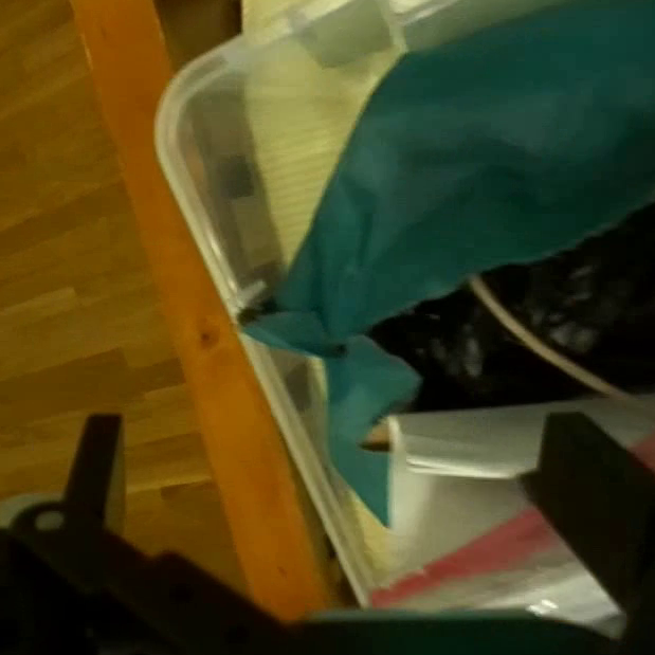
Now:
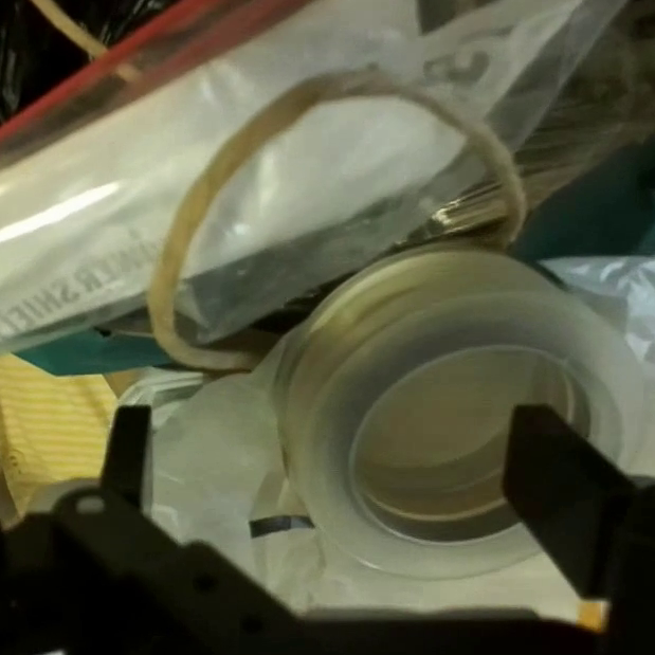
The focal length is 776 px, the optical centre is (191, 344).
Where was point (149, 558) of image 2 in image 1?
on the gripper
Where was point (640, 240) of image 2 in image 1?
out of view
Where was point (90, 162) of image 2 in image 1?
out of view
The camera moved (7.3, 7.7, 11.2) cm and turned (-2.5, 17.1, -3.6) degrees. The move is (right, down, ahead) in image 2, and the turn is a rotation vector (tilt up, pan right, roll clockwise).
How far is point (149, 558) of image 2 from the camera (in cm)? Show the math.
In image 1: it moves with the camera, so can't triangulate
Depth ≈ 10.1 cm
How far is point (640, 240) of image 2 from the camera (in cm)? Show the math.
In image 1: out of view, so can't triangulate
Depth ≈ 22.5 cm
